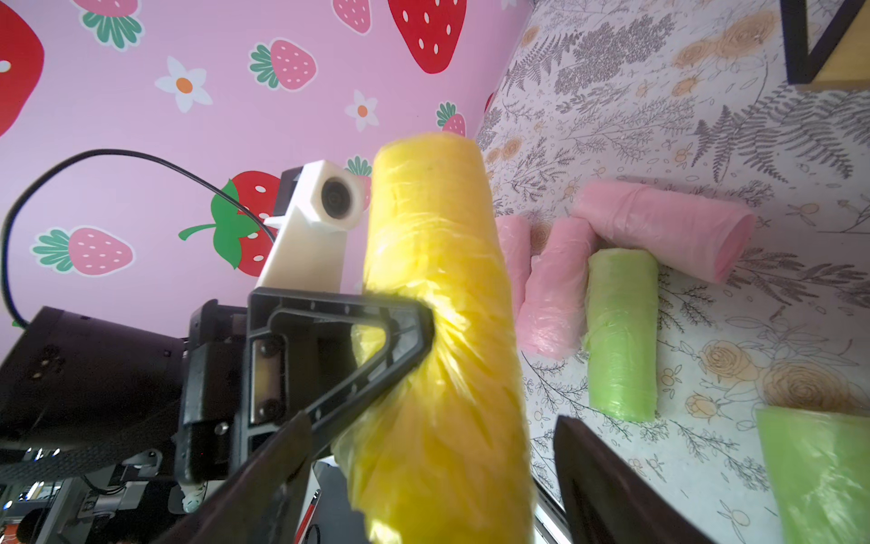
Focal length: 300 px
On the wrist cam picture, the yellow roll seen at 439,252 is away from where the fingers aim, vertically, by 4.6 centimeters up.
Getting the TCP in line with the pink roll seen at 696,231 takes 21.2 centimeters right and 0.3 centimeters up.
In the pointing direction, the distance still to close between the jaws and the pink roll seen at 696,231 is 16.9 centimeters.
The light green roll seen at 623,270 lies roughly 25.6 centimeters from the fingertips.
For the fingers to line up with the yellow roll seen at 439,252, the hand should shift 0.3 centimeters right.
The forward offset of the yellow roll seen at 439,252 from the gripper's fingertips along the gripper's pointing direction is 3.2 centimeters.
